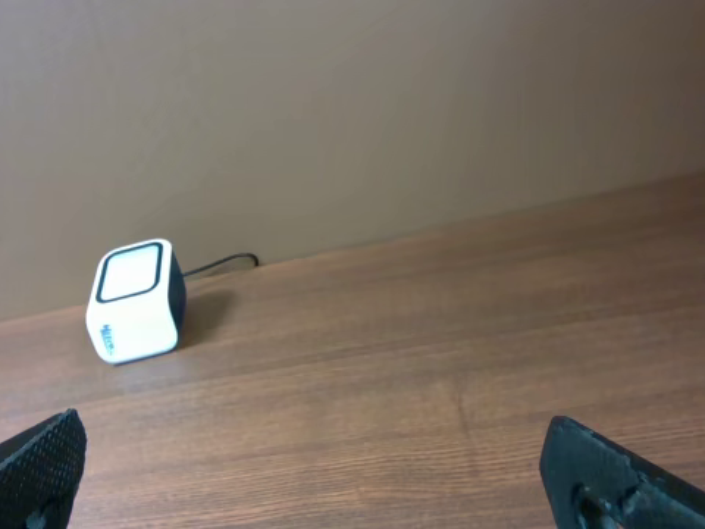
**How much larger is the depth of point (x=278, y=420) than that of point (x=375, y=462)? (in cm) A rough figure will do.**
5 cm

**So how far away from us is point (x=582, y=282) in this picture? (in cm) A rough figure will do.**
46 cm

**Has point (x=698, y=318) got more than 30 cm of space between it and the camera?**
Yes

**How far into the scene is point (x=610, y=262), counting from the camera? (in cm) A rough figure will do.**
48 cm

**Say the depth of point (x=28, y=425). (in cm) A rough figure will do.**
42 cm

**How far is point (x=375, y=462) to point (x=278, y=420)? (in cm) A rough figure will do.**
9 cm

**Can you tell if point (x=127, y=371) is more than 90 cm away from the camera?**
No

